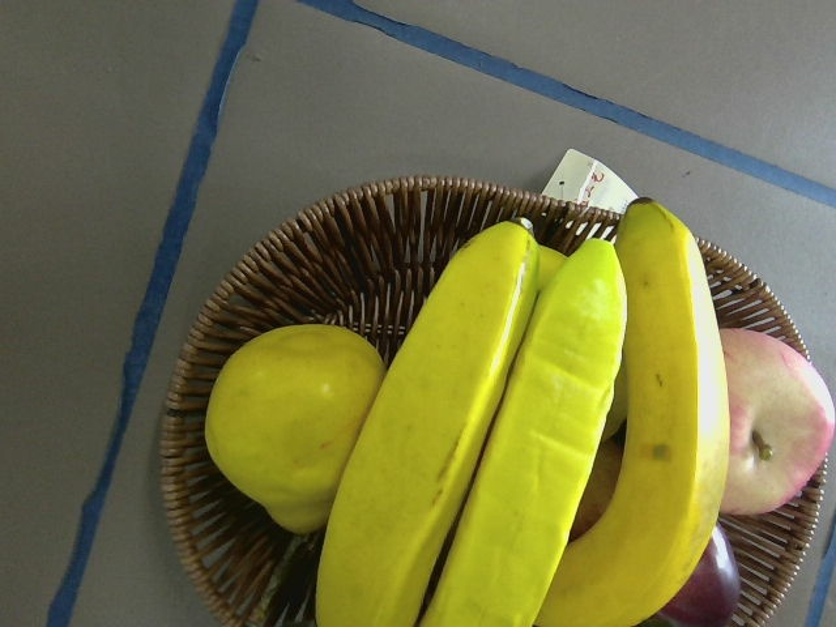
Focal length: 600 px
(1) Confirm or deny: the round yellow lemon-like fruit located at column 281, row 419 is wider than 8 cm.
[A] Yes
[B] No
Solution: [B] No
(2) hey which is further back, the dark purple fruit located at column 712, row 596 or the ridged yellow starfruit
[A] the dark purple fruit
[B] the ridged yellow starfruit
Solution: [A] the dark purple fruit
